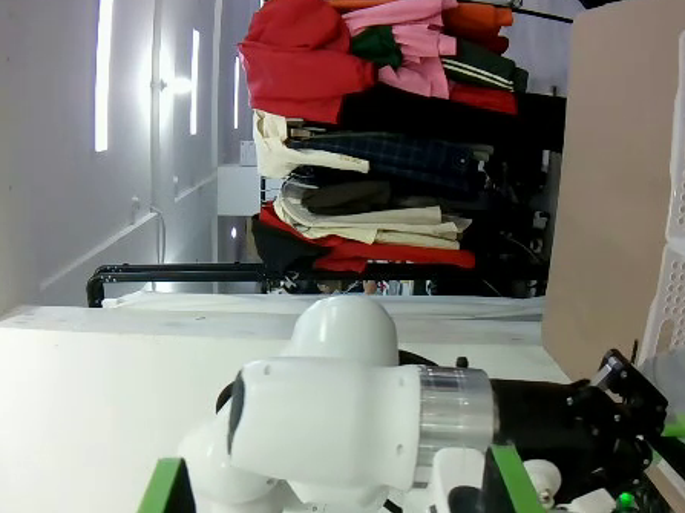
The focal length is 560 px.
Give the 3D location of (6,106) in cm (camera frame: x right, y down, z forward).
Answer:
(-137.3, -65.0, 195.5)

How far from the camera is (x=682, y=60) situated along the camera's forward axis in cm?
44.7

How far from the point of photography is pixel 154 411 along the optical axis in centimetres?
194.1

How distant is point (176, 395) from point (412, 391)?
1762 millimetres

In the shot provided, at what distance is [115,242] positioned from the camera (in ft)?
10.682

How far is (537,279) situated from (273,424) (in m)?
2.673

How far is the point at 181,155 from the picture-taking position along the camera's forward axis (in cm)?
453.8

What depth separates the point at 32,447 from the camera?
1995 mm

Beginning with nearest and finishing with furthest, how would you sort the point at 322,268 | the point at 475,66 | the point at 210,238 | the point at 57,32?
the point at 475,66, the point at 322,268, the point at 57,32, the point at 210,238

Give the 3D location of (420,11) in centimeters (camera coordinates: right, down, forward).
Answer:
(24.6, -77.6, 163.3)

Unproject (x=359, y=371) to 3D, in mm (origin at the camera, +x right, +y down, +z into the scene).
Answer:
(11, 74, 356)

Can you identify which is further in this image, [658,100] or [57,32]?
[57,32]

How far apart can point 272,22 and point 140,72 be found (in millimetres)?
2147

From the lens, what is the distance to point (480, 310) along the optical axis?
7.374 ft

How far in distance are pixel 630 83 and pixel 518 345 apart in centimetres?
140.6

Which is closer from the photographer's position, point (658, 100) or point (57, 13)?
point (658, 100)

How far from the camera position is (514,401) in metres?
0.343

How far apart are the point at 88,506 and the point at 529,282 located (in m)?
2.426

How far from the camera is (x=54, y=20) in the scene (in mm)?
2269

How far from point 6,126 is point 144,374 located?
3.906 ft

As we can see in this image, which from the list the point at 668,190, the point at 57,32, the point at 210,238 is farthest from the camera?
the point at 210,238

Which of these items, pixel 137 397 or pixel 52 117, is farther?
pixel 52 117

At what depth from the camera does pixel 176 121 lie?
436.1cm
